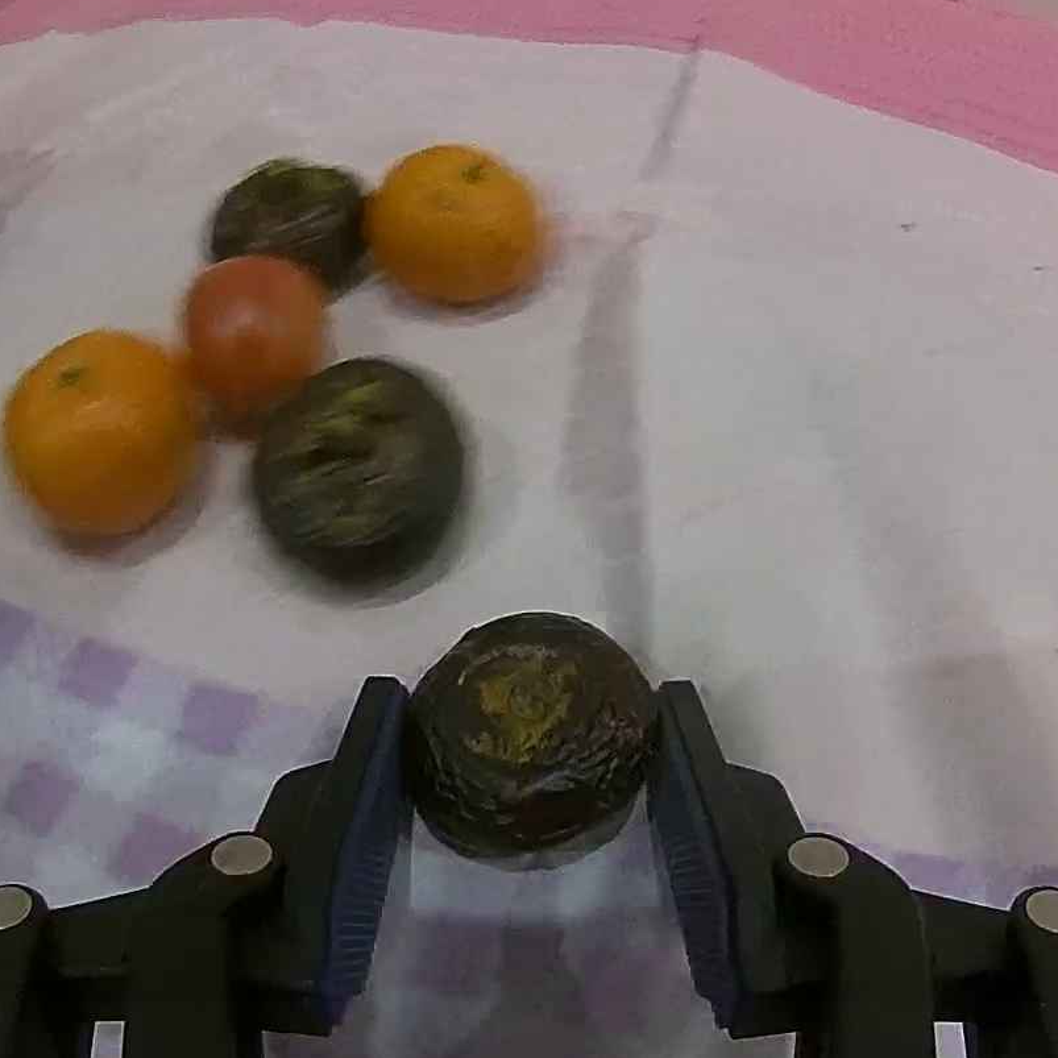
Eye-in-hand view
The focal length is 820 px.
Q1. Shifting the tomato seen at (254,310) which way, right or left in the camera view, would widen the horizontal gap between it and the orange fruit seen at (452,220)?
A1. Left

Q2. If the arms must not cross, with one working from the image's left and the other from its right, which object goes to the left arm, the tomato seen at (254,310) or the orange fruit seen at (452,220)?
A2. The tomato

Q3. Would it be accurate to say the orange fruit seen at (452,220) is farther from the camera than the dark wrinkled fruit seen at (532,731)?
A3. Yes

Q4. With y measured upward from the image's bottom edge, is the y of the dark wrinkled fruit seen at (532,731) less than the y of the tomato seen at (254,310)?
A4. Yes

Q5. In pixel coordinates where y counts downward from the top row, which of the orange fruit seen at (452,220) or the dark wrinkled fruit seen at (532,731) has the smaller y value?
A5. The orange fruit

